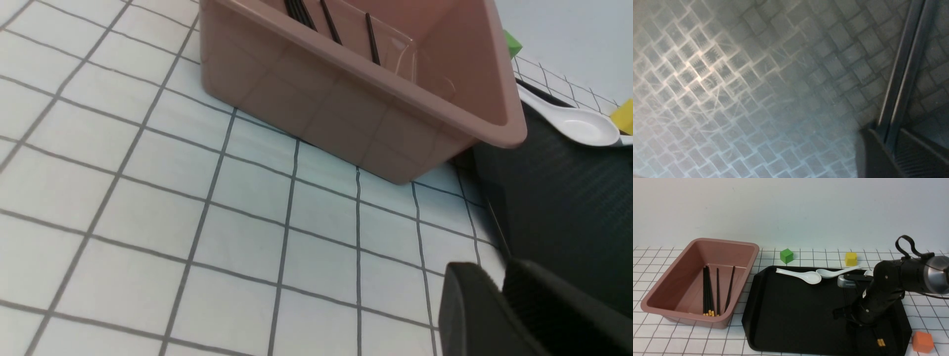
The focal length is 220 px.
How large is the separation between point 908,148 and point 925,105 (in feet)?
0.075

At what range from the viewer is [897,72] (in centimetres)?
10.5

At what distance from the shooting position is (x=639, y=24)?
0.387ft

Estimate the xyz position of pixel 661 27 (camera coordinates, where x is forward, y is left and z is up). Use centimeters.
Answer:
(11.8, 6.8, 3.3)

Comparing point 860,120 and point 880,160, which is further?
point 860,120

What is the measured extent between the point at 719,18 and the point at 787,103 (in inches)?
2.15

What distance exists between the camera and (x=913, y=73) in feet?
0.342

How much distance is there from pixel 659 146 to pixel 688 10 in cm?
8.4

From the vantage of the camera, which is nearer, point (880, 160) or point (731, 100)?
point (880, 160)

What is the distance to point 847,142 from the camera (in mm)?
120

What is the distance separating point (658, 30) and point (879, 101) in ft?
0.393

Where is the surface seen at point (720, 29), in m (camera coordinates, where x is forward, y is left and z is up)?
(0.113, 0.036, 0.031)

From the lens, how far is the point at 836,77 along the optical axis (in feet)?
0.363

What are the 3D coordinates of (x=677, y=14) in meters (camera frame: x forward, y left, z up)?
(0.115, 0.058, 0.039)

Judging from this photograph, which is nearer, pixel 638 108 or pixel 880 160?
pixel 880 160

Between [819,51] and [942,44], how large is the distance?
5.5cm

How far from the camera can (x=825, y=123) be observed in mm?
119

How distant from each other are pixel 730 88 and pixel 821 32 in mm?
56

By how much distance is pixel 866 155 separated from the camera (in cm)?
8.7

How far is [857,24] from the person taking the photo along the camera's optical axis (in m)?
0.102

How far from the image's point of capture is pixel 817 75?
112 millimetres
